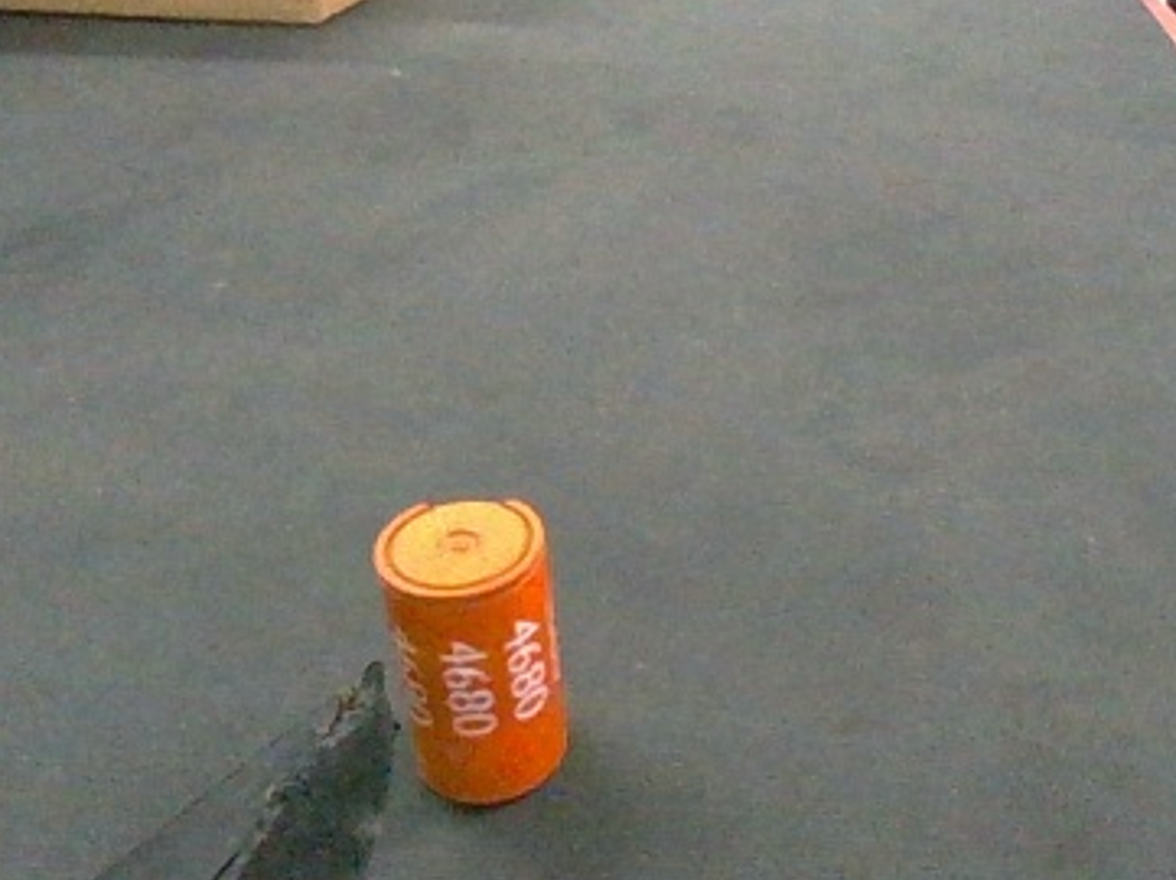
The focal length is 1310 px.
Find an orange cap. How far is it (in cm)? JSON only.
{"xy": [477, 646], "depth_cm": 34.9}
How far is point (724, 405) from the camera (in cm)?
59.2
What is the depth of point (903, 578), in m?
0.482
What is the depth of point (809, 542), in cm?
49.9
